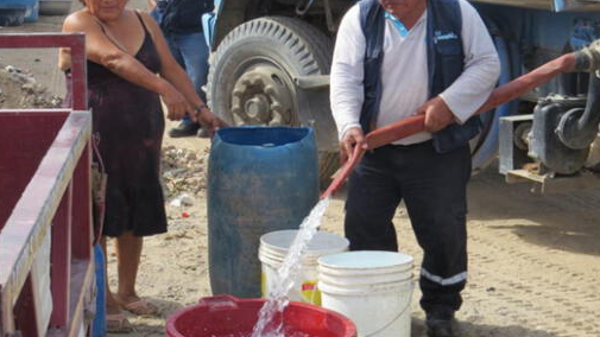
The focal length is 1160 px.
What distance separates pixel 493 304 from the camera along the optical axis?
541 cm

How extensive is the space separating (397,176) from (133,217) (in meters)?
1.13

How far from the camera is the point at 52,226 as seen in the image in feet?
9.73

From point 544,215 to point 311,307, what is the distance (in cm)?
323

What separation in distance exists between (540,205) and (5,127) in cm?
436

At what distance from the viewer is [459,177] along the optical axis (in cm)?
470

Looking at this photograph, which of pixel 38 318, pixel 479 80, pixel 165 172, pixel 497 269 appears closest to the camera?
pixel 38 318

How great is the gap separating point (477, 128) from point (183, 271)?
2.00m

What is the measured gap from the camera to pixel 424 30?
14.8 ft

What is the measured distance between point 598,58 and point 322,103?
87.8 inches

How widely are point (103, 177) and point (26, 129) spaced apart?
64 centimetres

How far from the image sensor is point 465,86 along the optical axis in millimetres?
4434

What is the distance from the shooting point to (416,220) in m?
4.78

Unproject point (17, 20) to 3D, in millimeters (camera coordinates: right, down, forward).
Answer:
(-3882, -2031, 15826)

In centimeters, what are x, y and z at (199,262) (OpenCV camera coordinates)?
(-54, 50, 614)

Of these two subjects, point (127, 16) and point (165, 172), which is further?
point (165, 172)

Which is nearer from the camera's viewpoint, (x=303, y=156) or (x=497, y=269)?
(x=303, y=156)

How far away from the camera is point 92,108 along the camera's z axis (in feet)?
15.6

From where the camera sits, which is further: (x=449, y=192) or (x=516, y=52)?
(x=516, y=52)

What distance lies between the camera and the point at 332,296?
4.30 m

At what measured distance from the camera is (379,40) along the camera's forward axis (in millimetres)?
4544

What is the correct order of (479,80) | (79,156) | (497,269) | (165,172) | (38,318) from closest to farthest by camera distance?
(38,318), (79,156), (479,80), (497,269), (165,172)

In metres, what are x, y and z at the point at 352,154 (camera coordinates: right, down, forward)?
(0.20, -0.05, 4.44)
